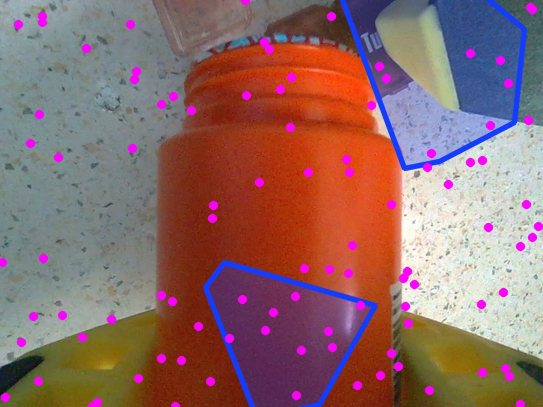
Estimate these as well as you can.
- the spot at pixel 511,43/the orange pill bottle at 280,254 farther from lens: The spot at pixel 511,43
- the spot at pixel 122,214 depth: 12.4cm
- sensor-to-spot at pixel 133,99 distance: 12.0cm
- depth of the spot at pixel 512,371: 5.6cm
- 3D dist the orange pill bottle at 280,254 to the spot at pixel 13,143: 11.1cm
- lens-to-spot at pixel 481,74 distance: 8.8cm
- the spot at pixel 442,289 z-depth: 17.3cm
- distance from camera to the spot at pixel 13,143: 11.1cm
